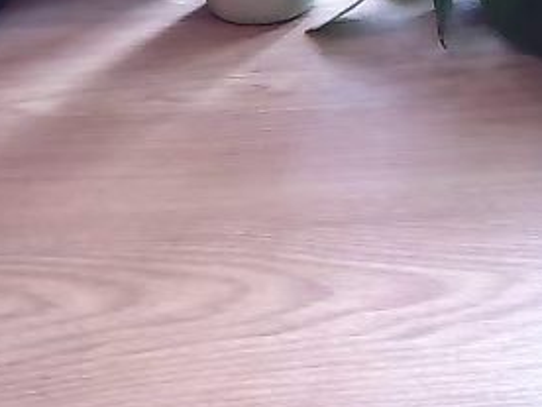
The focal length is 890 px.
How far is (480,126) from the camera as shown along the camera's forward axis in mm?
378

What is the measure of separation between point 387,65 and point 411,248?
0.458 feet

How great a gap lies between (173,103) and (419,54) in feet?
0.392

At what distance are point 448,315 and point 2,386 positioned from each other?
0.143 metres

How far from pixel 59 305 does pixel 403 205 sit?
131mm

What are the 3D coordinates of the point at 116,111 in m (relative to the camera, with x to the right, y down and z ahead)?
(-0.071, -0.043, 0.413)

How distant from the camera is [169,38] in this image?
47.3cm

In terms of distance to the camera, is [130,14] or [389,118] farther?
[130,14]

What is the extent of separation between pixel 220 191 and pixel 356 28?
0.508ft

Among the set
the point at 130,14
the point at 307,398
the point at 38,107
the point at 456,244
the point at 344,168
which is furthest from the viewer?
the point at 130,14

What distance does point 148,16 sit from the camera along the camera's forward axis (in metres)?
0.500

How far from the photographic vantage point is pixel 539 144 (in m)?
0.363

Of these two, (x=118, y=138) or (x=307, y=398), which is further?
(x=118, y=138)

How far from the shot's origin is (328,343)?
278mm

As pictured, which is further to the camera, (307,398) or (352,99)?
(352,99)

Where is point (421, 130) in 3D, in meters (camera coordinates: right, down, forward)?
(0.062, -0.030, 0.378)

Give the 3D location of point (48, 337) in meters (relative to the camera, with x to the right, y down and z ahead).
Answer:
(-0.074, 0.044, 0.289)

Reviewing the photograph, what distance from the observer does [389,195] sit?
0.342 meters

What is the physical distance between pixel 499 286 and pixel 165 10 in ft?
0.924

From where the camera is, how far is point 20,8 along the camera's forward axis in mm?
524

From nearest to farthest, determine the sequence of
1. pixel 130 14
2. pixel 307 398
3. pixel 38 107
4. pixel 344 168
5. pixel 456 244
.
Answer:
pixel 307 398
pixel 456 244
pixel 344 168
pixel 38 107
pixel 130 14

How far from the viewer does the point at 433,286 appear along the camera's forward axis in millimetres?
297

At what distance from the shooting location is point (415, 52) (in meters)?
0.437
